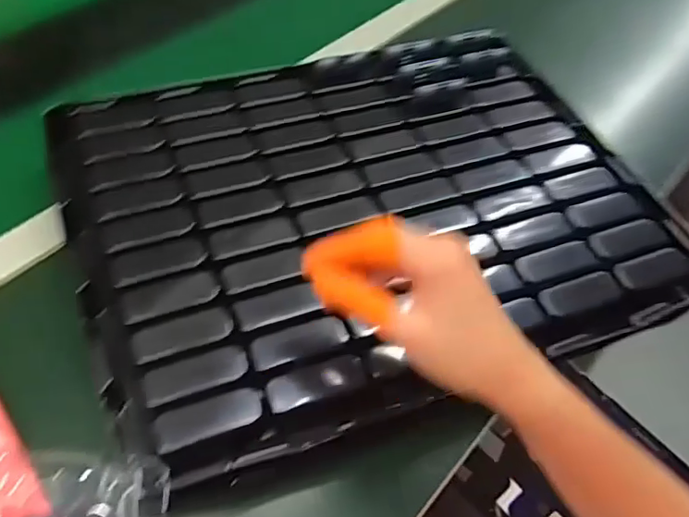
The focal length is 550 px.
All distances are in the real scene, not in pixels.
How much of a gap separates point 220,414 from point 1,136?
0.362 m

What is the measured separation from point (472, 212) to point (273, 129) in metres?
0.185

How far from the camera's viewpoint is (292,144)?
47.5 cm

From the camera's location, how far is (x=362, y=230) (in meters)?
0.302

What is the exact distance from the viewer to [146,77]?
643mm

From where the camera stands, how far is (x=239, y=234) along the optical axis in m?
0.407

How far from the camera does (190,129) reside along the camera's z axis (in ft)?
1.550

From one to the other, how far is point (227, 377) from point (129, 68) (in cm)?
45.5

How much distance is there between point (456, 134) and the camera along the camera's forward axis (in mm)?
508

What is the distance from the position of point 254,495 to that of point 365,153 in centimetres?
29.0

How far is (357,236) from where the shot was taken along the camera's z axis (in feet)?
0.985

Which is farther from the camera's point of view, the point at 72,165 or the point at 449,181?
the point at 449,181

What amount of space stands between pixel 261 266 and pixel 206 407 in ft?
0.361

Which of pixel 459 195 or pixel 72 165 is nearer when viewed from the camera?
pixel 72 165

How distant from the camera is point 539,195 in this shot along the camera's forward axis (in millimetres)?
481

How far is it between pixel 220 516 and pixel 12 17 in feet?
2.430

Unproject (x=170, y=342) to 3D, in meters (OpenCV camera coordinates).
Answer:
(-0.115, 0.056, 0.348)

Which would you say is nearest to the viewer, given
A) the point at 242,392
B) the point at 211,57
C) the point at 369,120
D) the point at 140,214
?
the point at 242,392

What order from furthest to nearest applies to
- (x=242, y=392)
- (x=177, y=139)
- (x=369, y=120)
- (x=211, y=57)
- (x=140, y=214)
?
(x=211, y=57) > (x=369, y=120) > (x=177, y=139) > (x=140, y=214) > (x=242, y=392)

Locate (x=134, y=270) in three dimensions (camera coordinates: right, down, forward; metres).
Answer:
(-0.150, 0.009, 0.376)

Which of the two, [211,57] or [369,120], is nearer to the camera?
[369,120]

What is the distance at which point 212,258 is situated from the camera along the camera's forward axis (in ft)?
1.278

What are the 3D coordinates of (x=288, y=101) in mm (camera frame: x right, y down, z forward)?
(-54, -144, 512)
